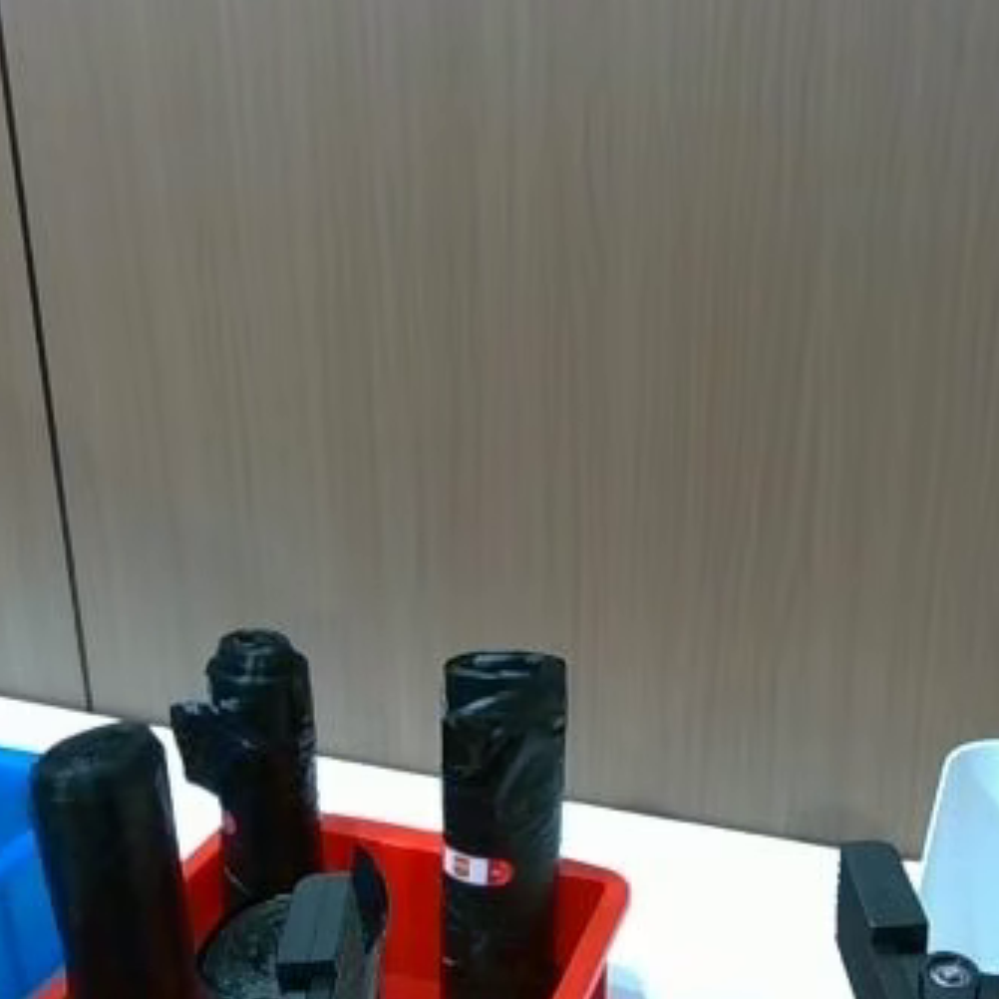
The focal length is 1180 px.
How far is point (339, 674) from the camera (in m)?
0.684
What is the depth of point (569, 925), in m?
0.467
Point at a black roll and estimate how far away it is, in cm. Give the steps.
Pixel: (500, 695)
Endpoints: (448, 865), (555, 866)
Size in the image = sqrt((555 - 448)^2 + (866 - 865)^2) = 107 px
Actual size: about 4.0 cm
Depth = focal length * actual size / size in the image = 1180 * 4.0 / 107 = 44.1 cm
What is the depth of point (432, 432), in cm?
62.0
